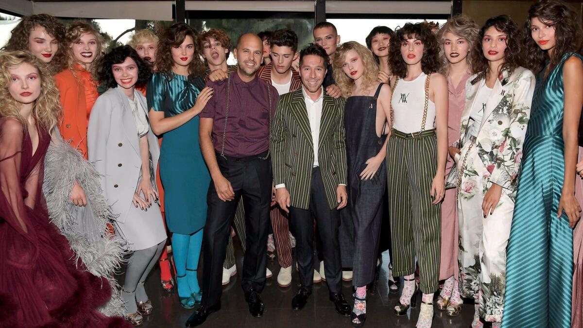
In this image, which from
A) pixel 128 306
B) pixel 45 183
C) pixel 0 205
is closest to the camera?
pixel 0 205

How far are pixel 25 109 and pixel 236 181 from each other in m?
1.24

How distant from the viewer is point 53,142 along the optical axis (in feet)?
8.73

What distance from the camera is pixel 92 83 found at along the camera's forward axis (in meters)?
3.28

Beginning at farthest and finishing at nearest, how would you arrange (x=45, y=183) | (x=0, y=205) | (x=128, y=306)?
(x=128, y=306) > (x=45, y=183) > (x=0, y=205)

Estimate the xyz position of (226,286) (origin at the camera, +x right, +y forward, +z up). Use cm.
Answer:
(-51, 374, -96)

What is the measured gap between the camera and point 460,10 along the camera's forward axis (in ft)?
22.6

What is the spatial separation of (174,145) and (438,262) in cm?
186

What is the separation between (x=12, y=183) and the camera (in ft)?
7.43

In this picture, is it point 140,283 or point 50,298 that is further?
point 140,283

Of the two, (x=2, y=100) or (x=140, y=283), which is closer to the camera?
(x=2, y=100)

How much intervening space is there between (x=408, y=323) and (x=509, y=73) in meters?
1.67

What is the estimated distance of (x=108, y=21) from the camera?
6758mm

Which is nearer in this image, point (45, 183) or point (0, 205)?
point (0, 205)

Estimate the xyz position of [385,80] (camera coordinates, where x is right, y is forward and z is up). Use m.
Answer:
(0.63, 3.21, 0.56)

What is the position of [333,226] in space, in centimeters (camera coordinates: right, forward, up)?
(28, 316, -42)

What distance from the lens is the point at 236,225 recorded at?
3668mm

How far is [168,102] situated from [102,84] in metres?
0.45

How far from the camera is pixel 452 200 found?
10.3ft

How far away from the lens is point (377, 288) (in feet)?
12.0

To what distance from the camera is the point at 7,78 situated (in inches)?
94.1

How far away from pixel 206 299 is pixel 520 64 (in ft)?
7.75

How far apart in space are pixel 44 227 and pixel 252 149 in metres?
1.25
